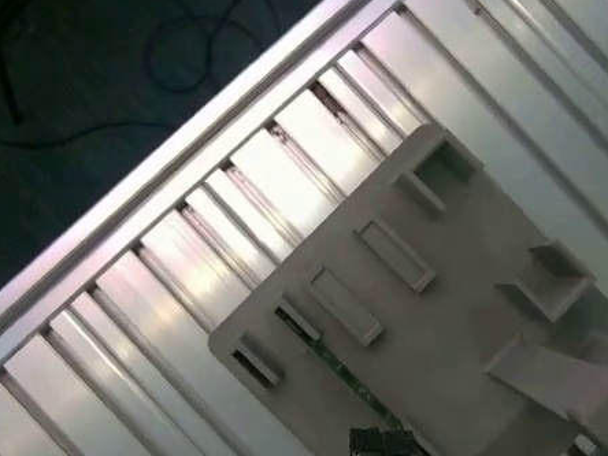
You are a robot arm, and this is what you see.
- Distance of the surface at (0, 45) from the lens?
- 122.9 centimeters
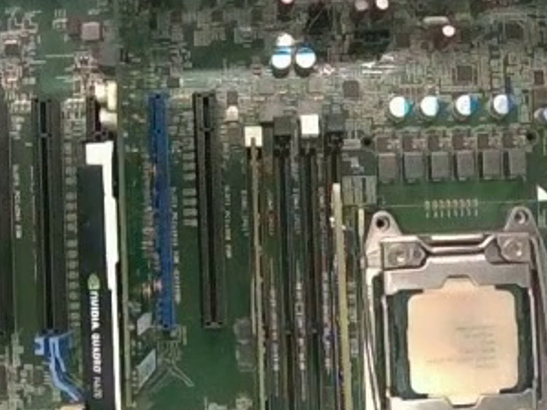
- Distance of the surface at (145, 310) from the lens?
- 23.9 centimeters
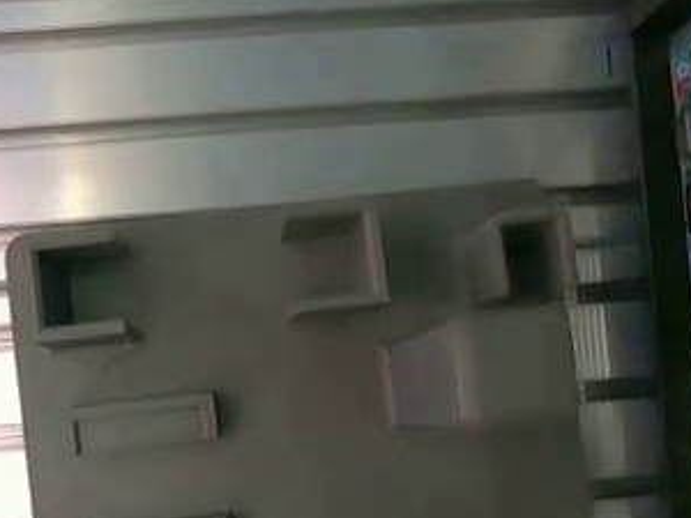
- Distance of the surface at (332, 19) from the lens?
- 38.7 centimeters
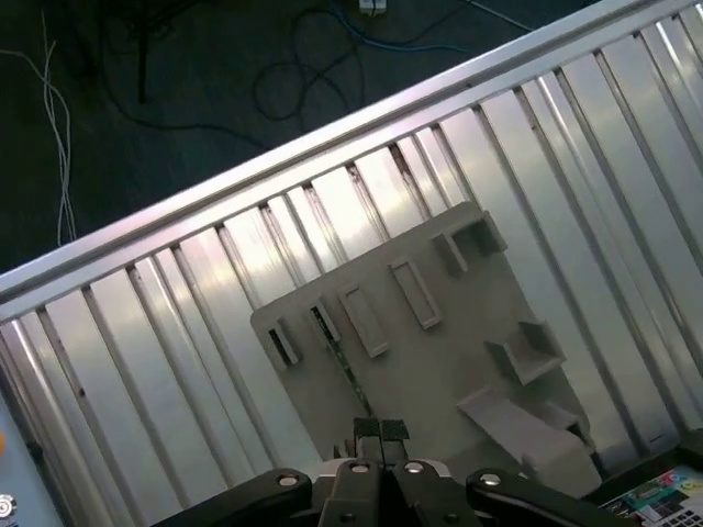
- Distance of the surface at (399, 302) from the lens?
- 35.0 centimeters
